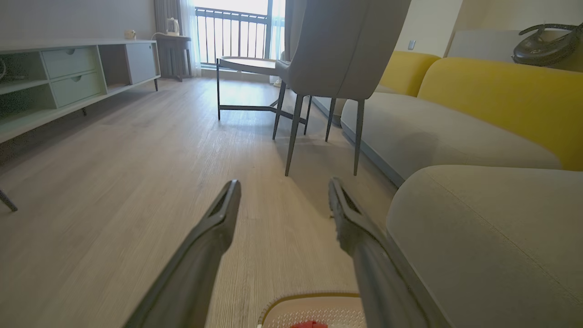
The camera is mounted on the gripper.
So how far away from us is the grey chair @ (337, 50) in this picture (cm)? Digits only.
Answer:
88
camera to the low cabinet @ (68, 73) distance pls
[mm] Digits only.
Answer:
1212
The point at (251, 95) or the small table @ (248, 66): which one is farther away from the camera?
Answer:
point at (251, 95)
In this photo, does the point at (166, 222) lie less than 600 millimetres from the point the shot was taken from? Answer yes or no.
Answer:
no
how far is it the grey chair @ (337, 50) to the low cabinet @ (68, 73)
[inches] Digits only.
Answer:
59
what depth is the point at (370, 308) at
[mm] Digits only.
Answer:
63
